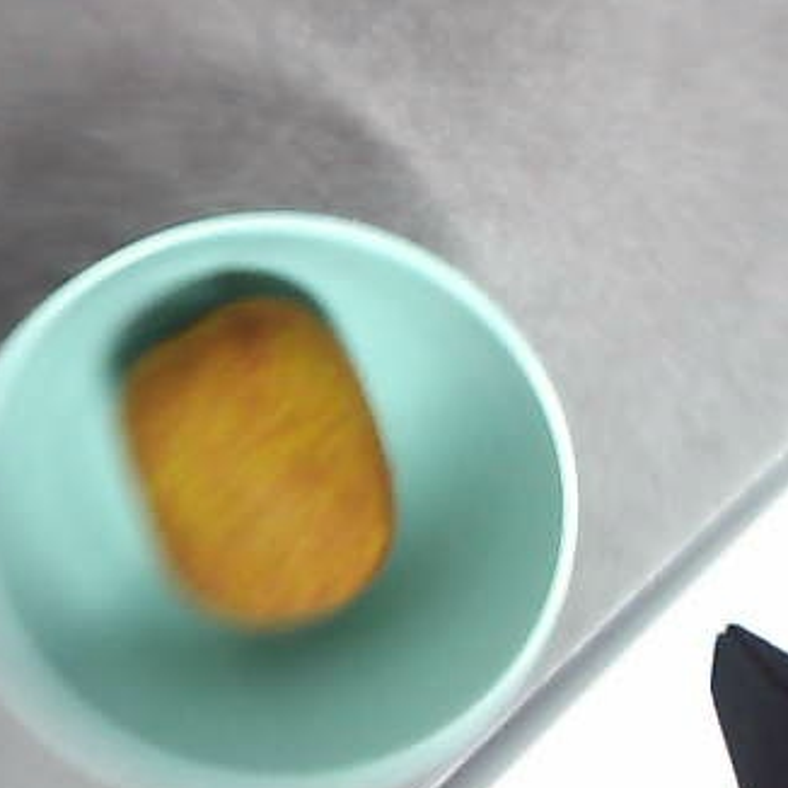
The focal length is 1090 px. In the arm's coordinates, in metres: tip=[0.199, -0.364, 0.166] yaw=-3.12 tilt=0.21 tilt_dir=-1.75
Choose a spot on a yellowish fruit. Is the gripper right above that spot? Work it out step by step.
Yellowish fruit: pixel (257, 460)
Going straight down, the gripper lands at: (297, 466)
Offset right in the image ≈ -0.008 m
Offset up in the image ≈ 0.002 m
Image right, in the arm's axes = (cos(yaw), sin(yaw)) = (cos(-3.12), sin(-3.12)) = (-1.000, -0.022)
Image up, in the arm's axes = (-sin(yaw), cos(yaw)) = (0.022, -1.000)
Move = offset right × image right + offset up × image up = -0.008 × (-1.000, -0.022) + 0.002 × (0.022, -1.000) = (0.008, -0.002) m
New position = tip + move = (0.199, -0.364) + (0.008, -0.002) = (0.207, -0.366) m
Length of the move = √(0.008² + (-0.002)²) = 0.008 m
Lined up (within 0.02 m)? 0.008 < 0.02, so yes
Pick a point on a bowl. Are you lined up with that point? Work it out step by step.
Bowl: pixel (491, 612)
Going straight down, the gripper lands at: (297, 466)
Offset right in the image ≈ 0.041 m
Offset up in the image ≈ -0.033 m
Image right, in the arm's axes = (cos(yaw), sin(yaw)) = (cos(-3.12), sin(-3.12)) = (-1.000, -0.022)
Image up, in the arm's axes = (-sin(yaw), cos(yaw)) = (0.022, -1.000)
Move = offset right × image right + offset up × image up = 0.041 × (-1.000, -0.022) + (-0.033) × (0.022, -1.000) = (-0.042, 0.032) m
New position = tip + move = (0.199, -0.364) + (-0.042, 0.032) = (0.157, -0.332) m
Length of the move = √((-0.042)² + 0.032²) = 0.053 m
Lined up (within 0.02 m)? 0.053 ≥ 0.02, so no
